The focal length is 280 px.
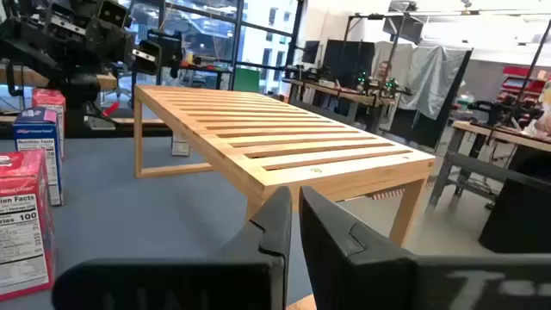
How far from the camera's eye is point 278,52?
4901 millimetres

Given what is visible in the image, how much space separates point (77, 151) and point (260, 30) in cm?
465.9

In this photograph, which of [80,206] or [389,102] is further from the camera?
[389,102]

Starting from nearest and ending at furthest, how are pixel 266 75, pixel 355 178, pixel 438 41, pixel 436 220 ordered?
pixel 355 178 → pixel 436 220 → pixel 438 41 → pixel 266 75

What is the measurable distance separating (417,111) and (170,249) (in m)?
4.03

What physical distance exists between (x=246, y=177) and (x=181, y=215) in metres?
0.25

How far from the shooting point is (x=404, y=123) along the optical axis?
154.30 inches

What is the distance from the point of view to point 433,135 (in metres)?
3.64

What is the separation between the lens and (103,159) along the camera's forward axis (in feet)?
1.63

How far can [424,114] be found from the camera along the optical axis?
145.13 inches

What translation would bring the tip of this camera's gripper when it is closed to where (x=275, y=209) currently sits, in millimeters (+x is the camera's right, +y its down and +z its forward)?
(-10, -2, -26)

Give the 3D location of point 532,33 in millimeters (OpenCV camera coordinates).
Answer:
(3064, -1407, 3279)

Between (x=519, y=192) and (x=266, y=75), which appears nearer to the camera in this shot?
(x=519, y=192)

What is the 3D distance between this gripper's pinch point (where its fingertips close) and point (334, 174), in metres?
0.12

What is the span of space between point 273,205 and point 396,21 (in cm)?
488.1

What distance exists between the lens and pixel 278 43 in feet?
15.90

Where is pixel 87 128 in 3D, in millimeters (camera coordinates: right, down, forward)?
(-412, -52, 613)

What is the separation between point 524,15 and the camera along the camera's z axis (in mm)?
3297

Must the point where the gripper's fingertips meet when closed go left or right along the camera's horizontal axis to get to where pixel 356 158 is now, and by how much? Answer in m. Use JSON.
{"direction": "right", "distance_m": 0.072}

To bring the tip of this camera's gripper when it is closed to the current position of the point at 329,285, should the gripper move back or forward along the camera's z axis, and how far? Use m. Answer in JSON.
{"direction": "back", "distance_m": 0.041}

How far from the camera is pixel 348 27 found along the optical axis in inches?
177.37

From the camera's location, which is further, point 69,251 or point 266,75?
point 266,75

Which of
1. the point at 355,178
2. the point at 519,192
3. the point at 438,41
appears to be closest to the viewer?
the point at 355,178

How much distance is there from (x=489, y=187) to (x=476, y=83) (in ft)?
5.29

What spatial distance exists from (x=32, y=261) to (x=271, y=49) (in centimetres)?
495.9

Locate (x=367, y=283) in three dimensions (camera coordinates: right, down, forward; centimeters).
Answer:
(1.6, 2.2, 4.7)

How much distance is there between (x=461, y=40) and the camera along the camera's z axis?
3.75m
